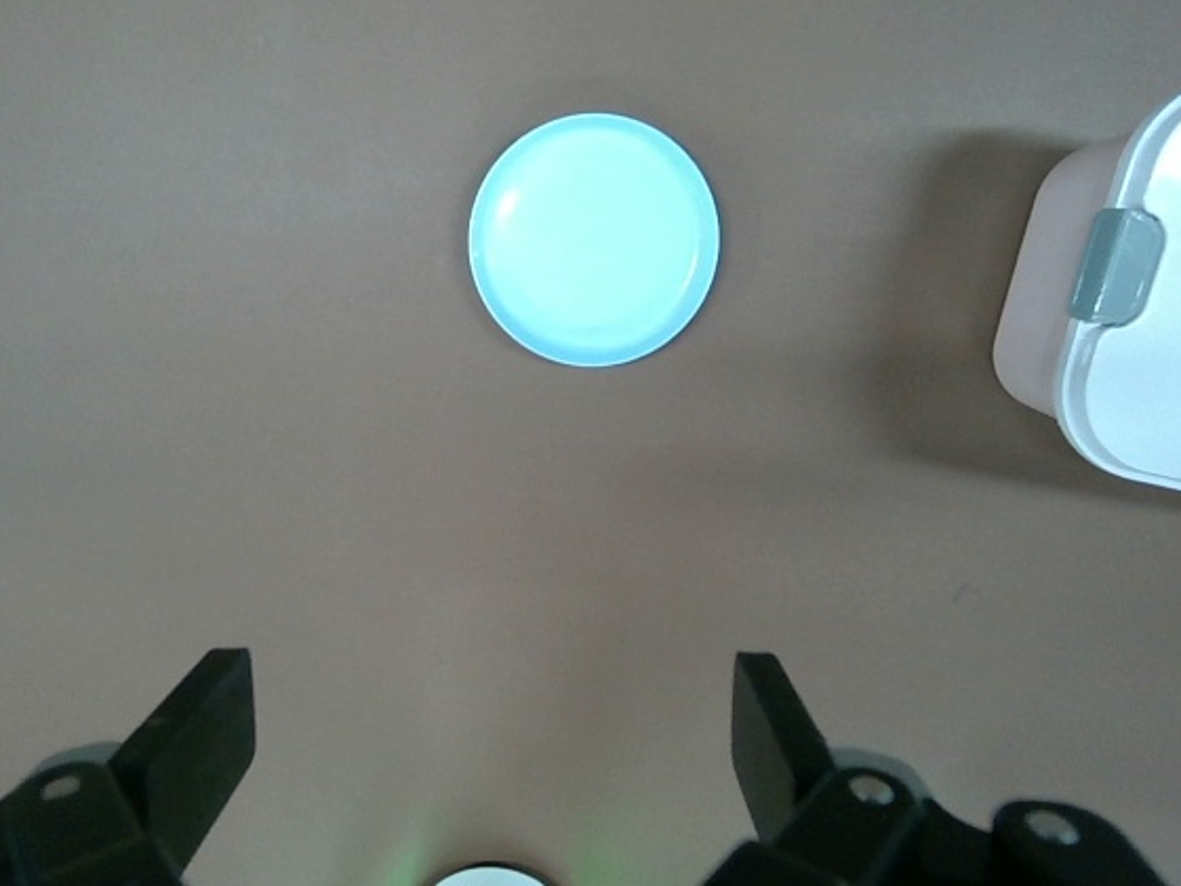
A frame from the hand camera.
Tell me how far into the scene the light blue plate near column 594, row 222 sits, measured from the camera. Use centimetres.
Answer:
61.4cm
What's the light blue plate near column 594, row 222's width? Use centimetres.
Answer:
18.4cm
